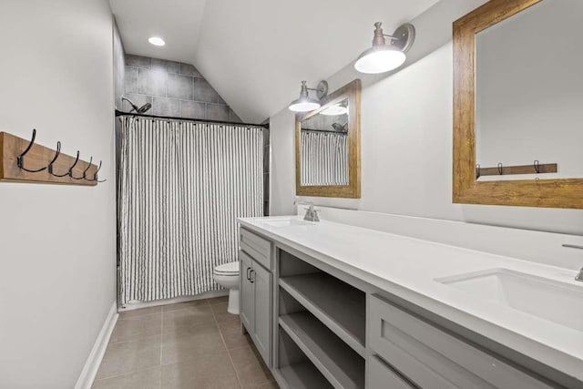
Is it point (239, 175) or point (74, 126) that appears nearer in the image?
point (74, 126)

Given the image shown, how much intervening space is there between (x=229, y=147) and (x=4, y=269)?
2352 millimetres

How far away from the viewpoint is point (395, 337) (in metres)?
0.79

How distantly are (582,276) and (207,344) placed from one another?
2.18 meters

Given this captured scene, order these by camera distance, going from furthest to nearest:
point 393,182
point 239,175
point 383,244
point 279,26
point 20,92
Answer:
point 239,175 → point 279,26 → point 393,182 → point 383,244 → point 20,92

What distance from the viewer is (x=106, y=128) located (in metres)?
2.33

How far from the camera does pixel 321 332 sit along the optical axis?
4.90 feet

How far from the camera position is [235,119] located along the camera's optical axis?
3.96m

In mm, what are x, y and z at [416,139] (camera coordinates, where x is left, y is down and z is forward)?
(-619, -270, 1473)

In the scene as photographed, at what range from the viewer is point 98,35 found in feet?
6.81

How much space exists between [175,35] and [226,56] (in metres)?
0.63

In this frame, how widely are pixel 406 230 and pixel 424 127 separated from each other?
51cm

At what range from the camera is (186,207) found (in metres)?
2.96

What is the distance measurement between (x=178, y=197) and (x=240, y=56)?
1457 millimetres

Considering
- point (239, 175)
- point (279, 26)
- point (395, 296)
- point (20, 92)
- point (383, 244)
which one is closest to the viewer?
point (395, 296)

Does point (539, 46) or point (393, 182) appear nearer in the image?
point (539, 46)

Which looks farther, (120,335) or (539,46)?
(120,335)

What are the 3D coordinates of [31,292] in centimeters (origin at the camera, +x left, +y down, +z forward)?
(92, 35, 106)

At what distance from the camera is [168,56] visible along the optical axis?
3502 millimetres

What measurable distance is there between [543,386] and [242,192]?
286 cm

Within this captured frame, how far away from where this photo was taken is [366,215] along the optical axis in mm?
1803

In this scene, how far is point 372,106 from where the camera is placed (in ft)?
5.81

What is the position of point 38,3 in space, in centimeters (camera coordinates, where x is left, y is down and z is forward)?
(94, -71, 111)
